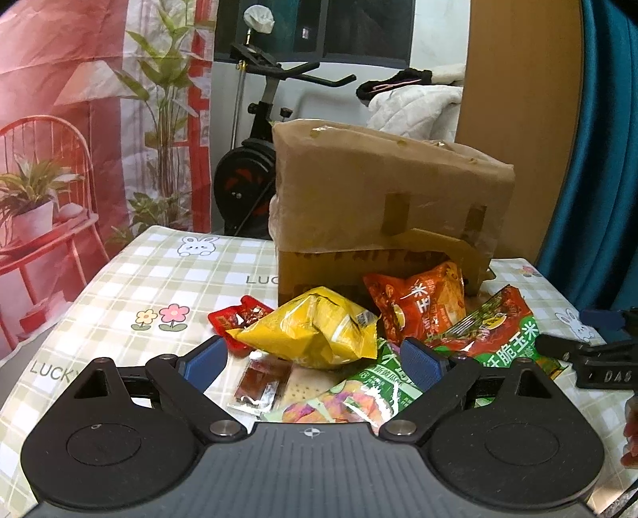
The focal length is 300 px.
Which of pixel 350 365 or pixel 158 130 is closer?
pixel 350 365

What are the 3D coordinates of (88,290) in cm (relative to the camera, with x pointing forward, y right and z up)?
(35.7, -35.0, -3.5)

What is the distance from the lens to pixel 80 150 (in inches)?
24.17

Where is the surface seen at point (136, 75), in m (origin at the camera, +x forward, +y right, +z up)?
(0.674, -0.580, 0.613)

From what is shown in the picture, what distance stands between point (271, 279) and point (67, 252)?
2.411 ft

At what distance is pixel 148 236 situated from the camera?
52.3 centimetres

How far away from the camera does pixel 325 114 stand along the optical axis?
4.631 ft

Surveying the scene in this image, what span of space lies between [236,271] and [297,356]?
20.9 cm

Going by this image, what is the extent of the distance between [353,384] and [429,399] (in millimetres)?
169

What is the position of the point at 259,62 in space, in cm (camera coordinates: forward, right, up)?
(107.5, -25.9, 90.3)

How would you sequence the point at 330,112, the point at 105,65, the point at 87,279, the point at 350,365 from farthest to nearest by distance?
the point at 330,112 > the point at 87,279 > the point at 105,65 > the point at 350,365

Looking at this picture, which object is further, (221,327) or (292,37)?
(292,37)

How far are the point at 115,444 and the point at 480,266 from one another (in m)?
0.45

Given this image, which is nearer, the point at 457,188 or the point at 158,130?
the point at 457,188

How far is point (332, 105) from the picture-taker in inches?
53.94

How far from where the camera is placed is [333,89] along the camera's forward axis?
132.3 centimetres

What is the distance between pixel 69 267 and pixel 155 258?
1.786ft

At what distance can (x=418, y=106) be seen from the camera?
802 millimetres

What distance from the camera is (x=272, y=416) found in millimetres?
239

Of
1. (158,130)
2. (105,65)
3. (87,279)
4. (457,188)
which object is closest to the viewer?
(457,188)

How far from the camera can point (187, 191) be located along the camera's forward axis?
1.07m

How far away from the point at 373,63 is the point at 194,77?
0.90 metres

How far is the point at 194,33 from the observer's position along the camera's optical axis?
77.6 cm
